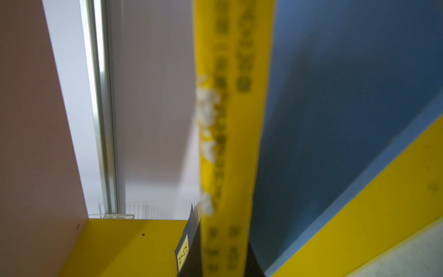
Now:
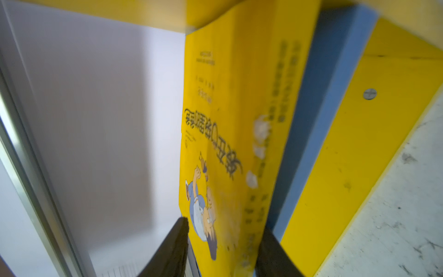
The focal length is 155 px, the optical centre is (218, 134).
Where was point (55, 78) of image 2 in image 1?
[141, 14]
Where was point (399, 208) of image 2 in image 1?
out of view
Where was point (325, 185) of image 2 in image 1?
[396, 183]
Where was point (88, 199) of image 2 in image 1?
[137, 135]
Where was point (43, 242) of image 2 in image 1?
[99, 157]
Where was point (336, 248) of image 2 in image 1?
[386, 256]
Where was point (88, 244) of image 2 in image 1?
[127, 175]
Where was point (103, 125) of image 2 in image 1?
[166, 71]
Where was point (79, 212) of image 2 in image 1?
[128, 144]
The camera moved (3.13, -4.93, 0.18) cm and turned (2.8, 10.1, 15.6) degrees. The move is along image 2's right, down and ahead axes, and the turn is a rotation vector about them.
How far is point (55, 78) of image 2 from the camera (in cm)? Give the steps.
Same point in image 1: (141, 14)
Lens distortion: small, but non-square pixels can throw off triangulation
Depth: about 24.0 cm
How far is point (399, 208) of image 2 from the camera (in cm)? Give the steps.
Same point in image 1: out of view, so can't triangulate
Depth: about 14.1 cm
